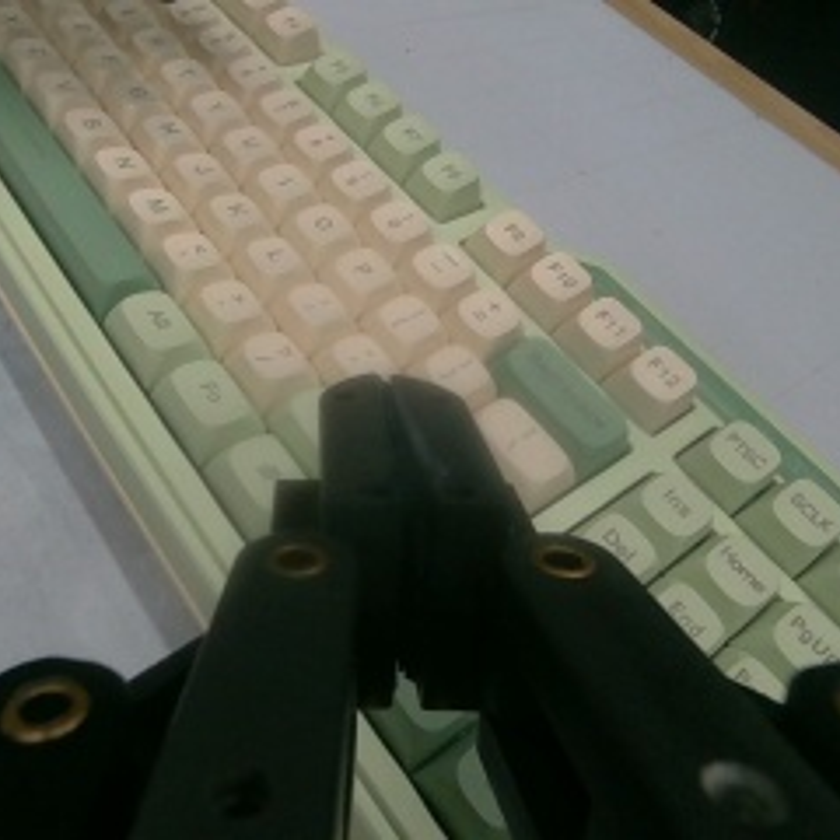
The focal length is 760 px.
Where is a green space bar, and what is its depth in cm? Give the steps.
Pixel: (92, 246)
Endpoints: (11, 187), (64, 152)
Apparent size = √((64 − 11)² + (187 − 152)²) = 64 px
Physical size ≈ 1.7 cm
Depth = focal length × physical size / apparent size = 760 × 1.7 / 64 = 20.2 cm
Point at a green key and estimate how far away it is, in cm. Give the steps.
Pixel: (533, 372)
Endpoints: (512, 347), (612, 460)
Apparent size = √((612 − 512)² + (460 − 347)²) = 151 px
Physical size ≈ 3.6 cm
Depth = focal length × physical size / apparent size = 760 × 3.6 / 151 = 18.1 cm
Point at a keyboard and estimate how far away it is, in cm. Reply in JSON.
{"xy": [239, 236], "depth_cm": 20.0}
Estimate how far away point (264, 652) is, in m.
0.062
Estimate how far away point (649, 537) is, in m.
0.168
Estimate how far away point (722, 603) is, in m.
0.161
